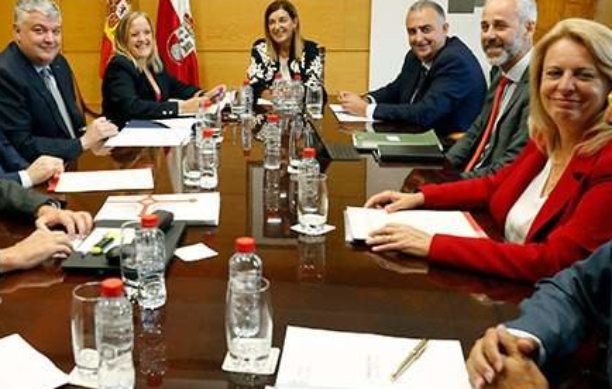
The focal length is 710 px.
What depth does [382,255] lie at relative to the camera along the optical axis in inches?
68.9

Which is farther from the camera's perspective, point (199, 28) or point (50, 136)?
point (199, 28)

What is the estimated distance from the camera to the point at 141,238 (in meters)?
1.55

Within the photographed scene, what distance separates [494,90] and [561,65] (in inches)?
54.7

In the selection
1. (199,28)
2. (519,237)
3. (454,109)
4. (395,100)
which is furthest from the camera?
(199,28)

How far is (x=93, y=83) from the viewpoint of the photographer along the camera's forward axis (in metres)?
5.61

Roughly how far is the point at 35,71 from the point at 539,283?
107 inches

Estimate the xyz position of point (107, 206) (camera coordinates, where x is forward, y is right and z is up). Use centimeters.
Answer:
(207, -59, -4)

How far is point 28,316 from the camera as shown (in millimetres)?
1385

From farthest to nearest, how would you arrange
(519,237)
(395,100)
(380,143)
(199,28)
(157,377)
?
(199,28)
(395,100)
(380,143)
(519,237)
(157,377)

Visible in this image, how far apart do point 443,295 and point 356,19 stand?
4.20 meters

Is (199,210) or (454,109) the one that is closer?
(199,210)

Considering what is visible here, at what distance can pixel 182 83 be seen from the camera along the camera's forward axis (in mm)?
4603

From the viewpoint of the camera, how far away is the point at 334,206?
213cm

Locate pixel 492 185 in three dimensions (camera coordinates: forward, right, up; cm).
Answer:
(222, 55, 3)

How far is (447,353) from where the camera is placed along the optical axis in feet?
4.25

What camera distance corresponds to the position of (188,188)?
229 cm

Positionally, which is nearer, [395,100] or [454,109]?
[454,109]

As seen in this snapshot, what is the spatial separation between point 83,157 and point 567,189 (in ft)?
6.07

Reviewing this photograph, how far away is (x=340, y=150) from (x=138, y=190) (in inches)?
37.4

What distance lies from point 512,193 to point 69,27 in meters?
4.39

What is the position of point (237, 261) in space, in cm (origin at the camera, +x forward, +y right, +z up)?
(148, -14, -14)

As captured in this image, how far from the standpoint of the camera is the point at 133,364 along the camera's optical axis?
120 cm
